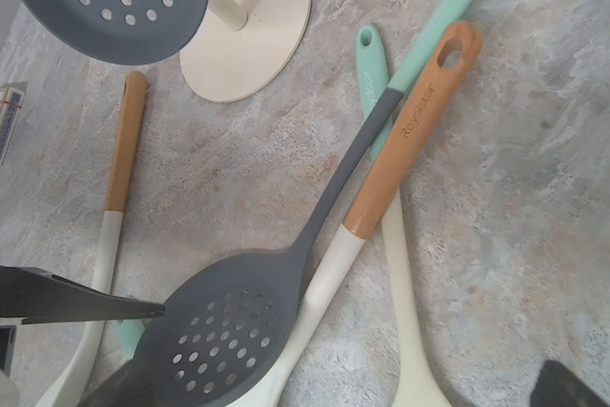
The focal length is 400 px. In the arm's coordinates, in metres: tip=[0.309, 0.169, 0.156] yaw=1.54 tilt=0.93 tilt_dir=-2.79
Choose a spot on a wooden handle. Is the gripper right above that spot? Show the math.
Wooden handle: pixel (424, 107)
Spot straight below the gripper: (466, 343)
Error right in the image ~ -0.002 m
Error up in the image ~ 0.112 m
Image right, in the arm's axes = (cos(yaw), sin(yaw)) = (cos(1.54), sin(1.54)) = (0.031, 1.000)
Image up, in the arm's axes = (-sin(yaw), cos(yaw)) = (-1.000, 0.031)
Move = error right * image right + error up * image up = -0.002 * (0.031, 1.000) + 0.112 * (-1.000, 0.031) = (-0.112, 0.001) m
Target = tip + move = (0.309, 0.169) + (-0.112, 0.001) = (0.197, 0.170) m
Length of the move = sqrt((-0.112)**2 + 0.001**2) = 0.112 m
Lined up (within 0.02 m)? 0.112 >= 0.02, so no
